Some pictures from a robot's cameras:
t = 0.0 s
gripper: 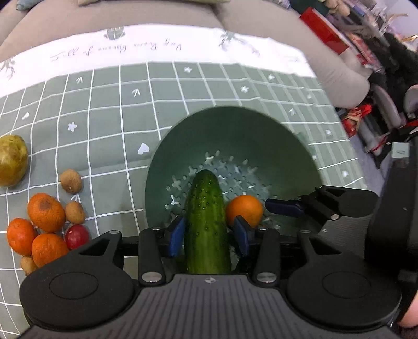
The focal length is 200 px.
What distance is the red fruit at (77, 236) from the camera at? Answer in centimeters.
15.8 centimetres
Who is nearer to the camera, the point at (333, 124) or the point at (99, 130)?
the point at (99, 130)
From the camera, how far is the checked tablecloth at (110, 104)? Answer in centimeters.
23.9 centimetres
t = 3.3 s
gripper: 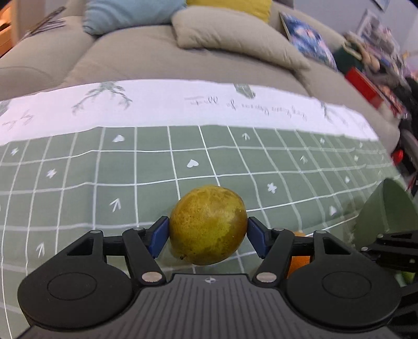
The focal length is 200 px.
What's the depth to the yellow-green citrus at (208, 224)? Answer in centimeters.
12.6 centimetres
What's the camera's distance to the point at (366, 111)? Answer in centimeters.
64.1 centimetres
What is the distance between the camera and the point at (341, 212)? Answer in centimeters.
25.1 centimetres
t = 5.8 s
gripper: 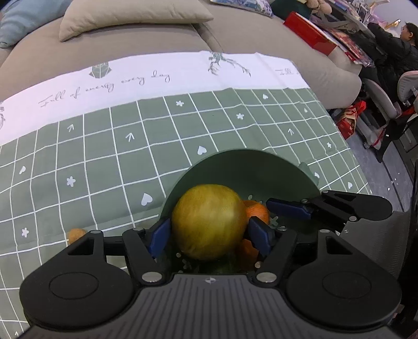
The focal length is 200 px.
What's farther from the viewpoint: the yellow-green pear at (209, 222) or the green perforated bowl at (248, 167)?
the green perforated bowl
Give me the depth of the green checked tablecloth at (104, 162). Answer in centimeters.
23.7 centimetres
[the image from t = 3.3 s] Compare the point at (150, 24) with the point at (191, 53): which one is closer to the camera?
the point at (191, 53)
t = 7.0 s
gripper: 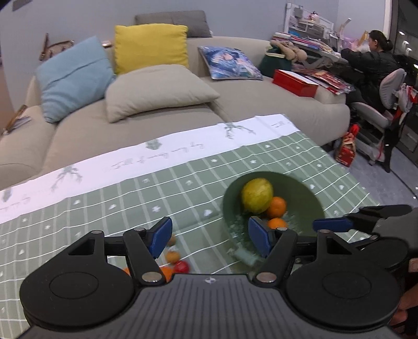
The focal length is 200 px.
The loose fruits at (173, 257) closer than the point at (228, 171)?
yes
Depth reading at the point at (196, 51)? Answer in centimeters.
108.6 centimetres
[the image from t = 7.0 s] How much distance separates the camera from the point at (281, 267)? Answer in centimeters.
6.4 centimetres
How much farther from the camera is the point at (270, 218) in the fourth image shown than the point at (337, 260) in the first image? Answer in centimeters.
31.8 centimetres
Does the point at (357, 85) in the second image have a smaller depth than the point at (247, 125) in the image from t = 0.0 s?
no
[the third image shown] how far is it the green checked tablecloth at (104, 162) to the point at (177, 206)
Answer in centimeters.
15.7 centimetres
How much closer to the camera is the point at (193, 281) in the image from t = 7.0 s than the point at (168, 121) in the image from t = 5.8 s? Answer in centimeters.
23.3 centimetres
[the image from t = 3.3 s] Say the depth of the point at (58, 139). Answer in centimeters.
21.9 centimetres
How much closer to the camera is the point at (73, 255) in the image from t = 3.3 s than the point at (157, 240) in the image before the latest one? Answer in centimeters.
4.3 centimetres
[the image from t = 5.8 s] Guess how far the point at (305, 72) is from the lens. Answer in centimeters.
60.2 centimetres
